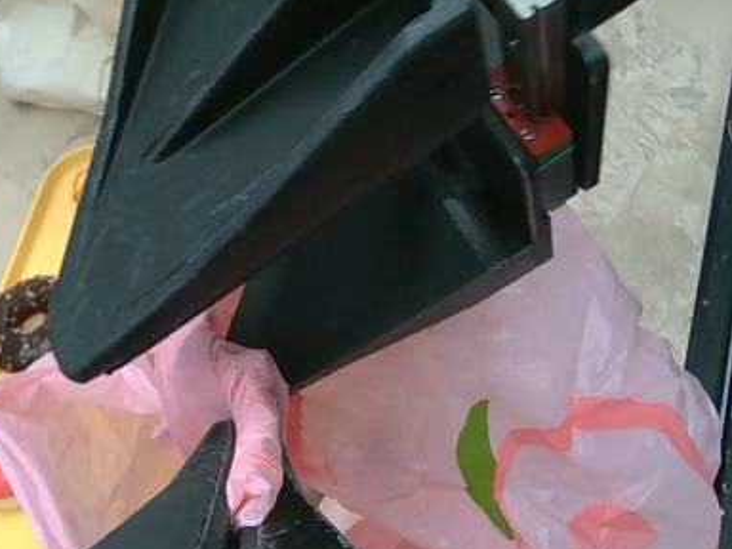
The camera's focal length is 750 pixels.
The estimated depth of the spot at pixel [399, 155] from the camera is 4 in.
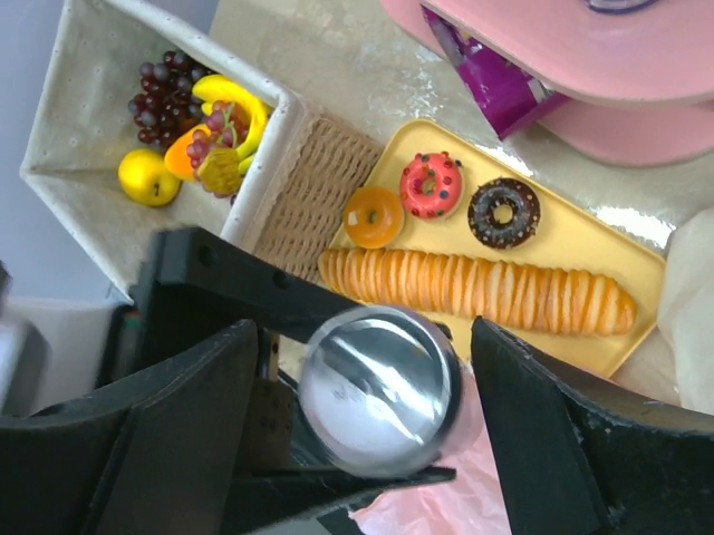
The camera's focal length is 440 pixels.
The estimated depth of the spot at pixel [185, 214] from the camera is 25 in.
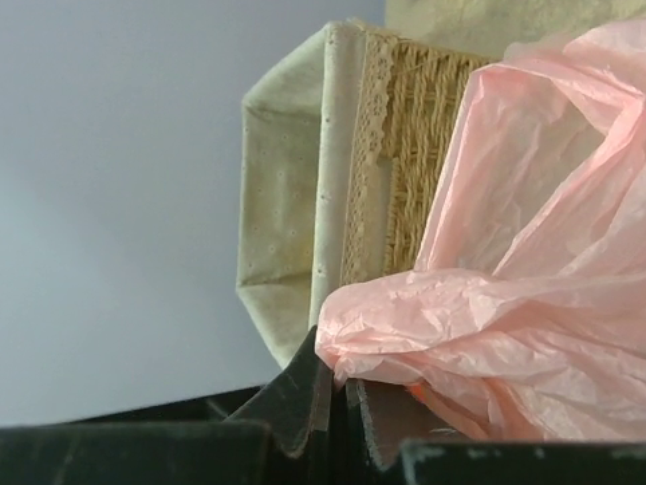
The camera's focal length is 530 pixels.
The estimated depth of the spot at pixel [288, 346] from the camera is 17 in.
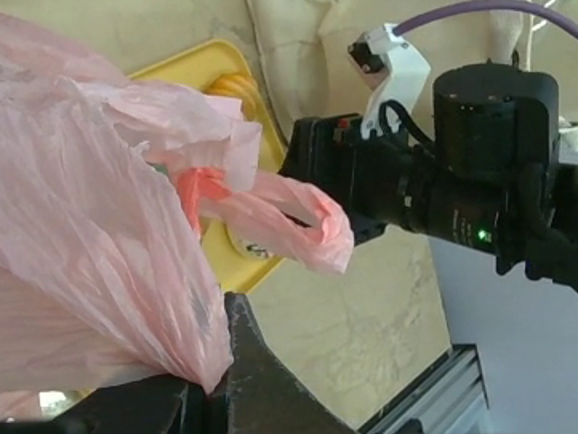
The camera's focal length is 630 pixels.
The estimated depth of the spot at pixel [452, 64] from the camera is 20 in.
